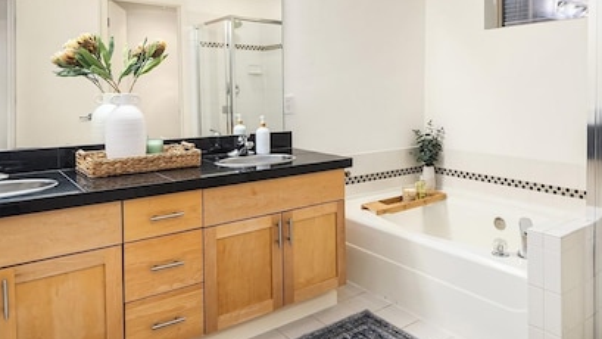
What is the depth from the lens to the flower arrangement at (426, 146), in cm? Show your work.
Edges: (429, 120), (429, 166)
Actual size across the line of sight ≈ 35.0 cm
Size in the image = 166 − 120 = 46 px
Focal length ≈ 470 px
Depth = focal length × actual size ÷ size in the image = 470 × 35.0 ÷ 46 = 357.6 cm
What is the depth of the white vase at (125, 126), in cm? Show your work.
Edges: (123, 93), (125, 158)
Actual size across the line of sight ≈ 28.7 cm
Size in the image = √((125 − 123)² + (158 − 93)²) = 65 px
Depth = focal length × actual size ÷ size in the image = 470 × 28.7 ÷ 65 = 207.5 cm
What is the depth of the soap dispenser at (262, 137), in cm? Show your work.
Edges: (261, 115), (263, 155)
Actual size across the line of sight ≈ 22.7 cm
Size in the image = √((263 − 261)² + (155 − 115)²) = 40 px
Depth = focal length × actual size ÷ size in the image = 470 × 22.7 ÷ 40 = 266.7 cm
